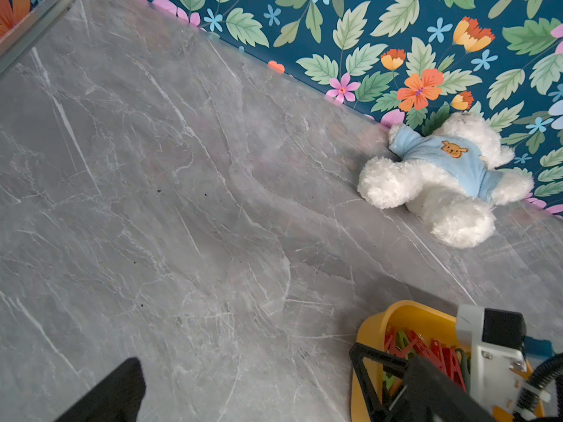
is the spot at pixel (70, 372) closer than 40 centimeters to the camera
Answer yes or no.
yes
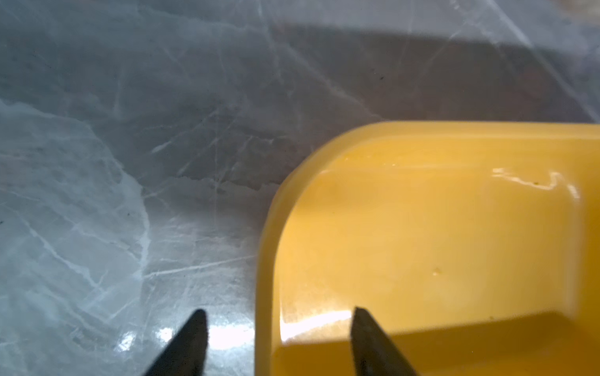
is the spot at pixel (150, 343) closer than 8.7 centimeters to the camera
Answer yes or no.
no
